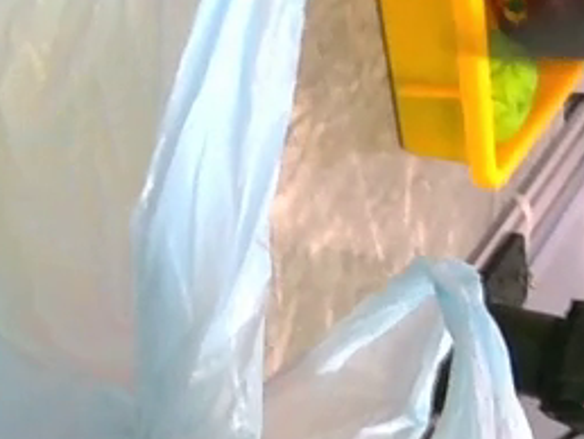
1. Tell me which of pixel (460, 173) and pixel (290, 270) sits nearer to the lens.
pixel (290, 270)
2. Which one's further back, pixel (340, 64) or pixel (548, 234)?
pixel (548, 234)
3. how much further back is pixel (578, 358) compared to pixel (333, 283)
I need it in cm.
8.4 centimetres
